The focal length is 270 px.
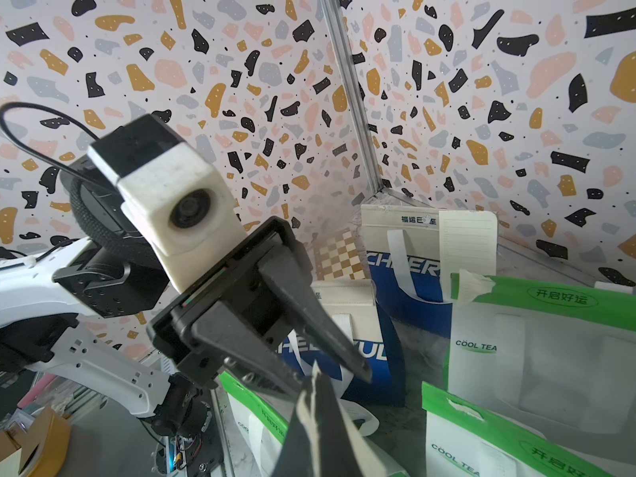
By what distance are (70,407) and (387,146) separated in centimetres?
114.5

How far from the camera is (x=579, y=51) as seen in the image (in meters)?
0.36

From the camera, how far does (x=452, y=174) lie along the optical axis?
66.8 cm

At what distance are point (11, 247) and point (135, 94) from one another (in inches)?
15.82

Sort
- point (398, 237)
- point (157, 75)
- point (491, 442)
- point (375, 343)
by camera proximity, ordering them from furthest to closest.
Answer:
point (157, 75) > point (398, 237) > point (375, 343) > point (491, 442)

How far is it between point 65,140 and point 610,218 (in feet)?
3.35

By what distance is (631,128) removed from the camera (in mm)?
366

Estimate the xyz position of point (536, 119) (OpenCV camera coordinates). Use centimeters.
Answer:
(37.0, -18.8, 45.2)

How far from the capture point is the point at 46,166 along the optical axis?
0.54m

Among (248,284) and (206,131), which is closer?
(248,284)

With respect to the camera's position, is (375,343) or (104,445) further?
(104,445)

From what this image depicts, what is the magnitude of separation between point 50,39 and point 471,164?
0.87m

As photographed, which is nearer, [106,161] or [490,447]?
[106,161]

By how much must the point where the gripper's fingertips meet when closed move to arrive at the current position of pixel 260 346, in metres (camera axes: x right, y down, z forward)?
(-0.028, -0.001, 0.034)

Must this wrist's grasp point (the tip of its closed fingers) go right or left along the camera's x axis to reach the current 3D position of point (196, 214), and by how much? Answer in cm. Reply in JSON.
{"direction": "left", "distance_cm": 5.4}

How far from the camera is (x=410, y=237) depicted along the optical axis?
421 millimetres

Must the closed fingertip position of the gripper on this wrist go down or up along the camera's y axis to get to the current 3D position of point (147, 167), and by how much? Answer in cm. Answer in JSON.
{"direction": "up", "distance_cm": 7.4}

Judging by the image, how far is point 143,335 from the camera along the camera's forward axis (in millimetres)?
773

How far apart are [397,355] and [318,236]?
0.56m

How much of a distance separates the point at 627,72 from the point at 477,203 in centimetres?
33.2

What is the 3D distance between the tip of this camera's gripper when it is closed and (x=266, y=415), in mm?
222

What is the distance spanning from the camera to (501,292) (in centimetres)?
28.6

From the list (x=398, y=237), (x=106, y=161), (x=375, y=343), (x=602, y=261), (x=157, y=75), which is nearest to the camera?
(x=106, y=161)

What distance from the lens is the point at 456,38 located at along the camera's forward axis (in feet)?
1.59

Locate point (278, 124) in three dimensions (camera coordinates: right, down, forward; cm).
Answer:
(-10.9, -29.3, 73.4)

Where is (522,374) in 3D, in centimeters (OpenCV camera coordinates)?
(22.8, 14.1, 30.0)

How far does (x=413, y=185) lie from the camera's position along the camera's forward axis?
815mm
